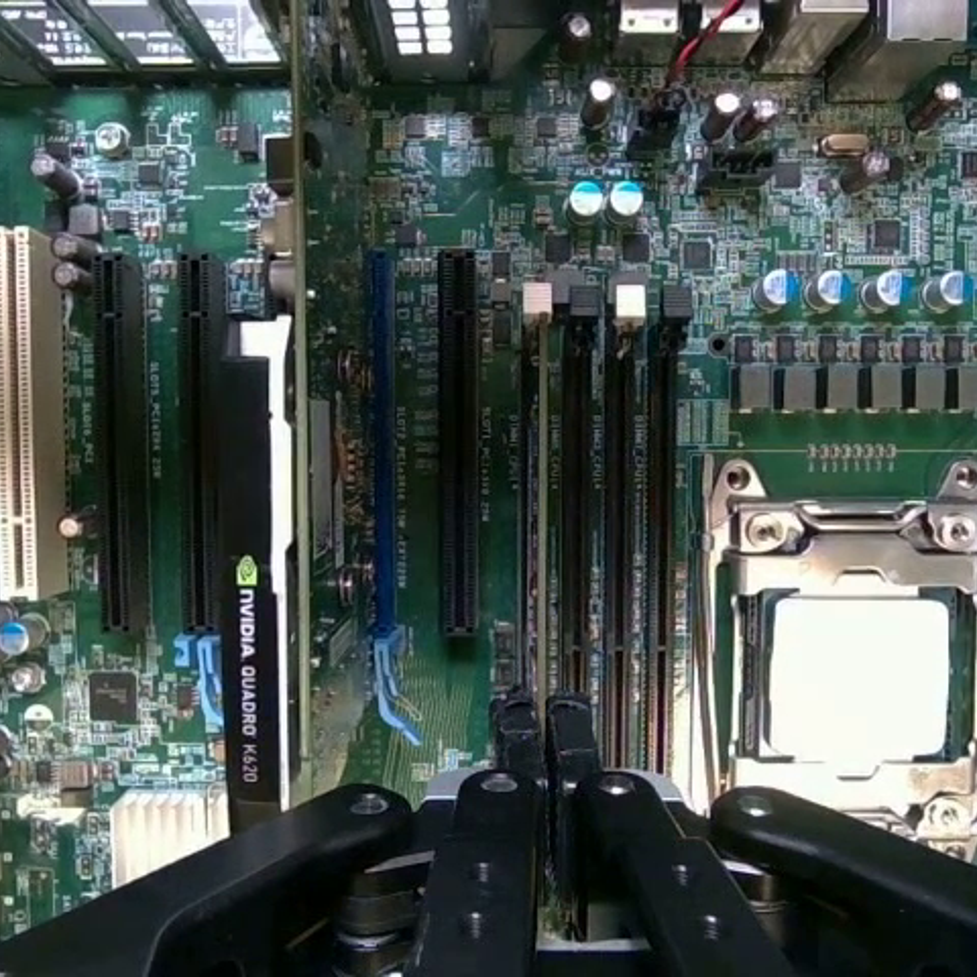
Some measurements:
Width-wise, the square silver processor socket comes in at 4.4 cm.
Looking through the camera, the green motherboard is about 14.4 cm away.
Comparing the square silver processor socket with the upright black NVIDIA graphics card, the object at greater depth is the square silver processor socket.
